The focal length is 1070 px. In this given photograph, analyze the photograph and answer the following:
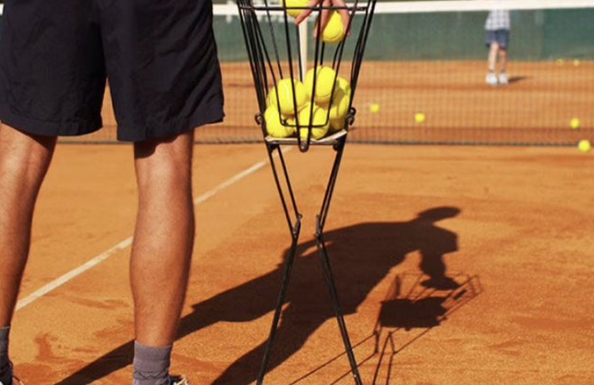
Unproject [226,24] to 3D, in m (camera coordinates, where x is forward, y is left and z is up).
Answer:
(22.90, 1.51, 3.61)

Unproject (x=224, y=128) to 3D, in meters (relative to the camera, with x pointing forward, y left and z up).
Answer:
(11.70, 0.79, 0.70)

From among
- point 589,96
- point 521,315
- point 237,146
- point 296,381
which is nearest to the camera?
point 296,381

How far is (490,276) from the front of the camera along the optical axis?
4865 mm

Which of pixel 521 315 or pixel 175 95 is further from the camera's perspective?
pixel 521 315

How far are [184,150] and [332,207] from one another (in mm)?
3616

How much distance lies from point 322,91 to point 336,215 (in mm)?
3249

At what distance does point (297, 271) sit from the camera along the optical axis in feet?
16.2

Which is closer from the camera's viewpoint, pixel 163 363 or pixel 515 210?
pixel 163 363

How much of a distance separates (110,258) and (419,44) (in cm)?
1891

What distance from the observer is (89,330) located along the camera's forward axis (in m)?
4.01

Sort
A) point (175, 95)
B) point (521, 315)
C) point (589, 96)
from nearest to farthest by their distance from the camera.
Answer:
point (175, 95) → point (521, 315) → point (589, 96)

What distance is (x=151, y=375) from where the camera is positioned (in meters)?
2.87

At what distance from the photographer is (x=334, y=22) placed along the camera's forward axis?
303 cm

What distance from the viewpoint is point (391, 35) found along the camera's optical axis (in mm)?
23213

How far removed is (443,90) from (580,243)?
11768mm

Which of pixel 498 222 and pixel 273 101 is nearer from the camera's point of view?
pixel 273 101

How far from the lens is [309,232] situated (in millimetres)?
5787

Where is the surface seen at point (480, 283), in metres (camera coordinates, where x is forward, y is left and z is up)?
(4.73, -0.81, -0.40)

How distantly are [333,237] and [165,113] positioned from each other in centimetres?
291

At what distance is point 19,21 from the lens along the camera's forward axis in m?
2.88

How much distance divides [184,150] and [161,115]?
14 centimetres

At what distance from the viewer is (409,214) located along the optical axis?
6.24 meters
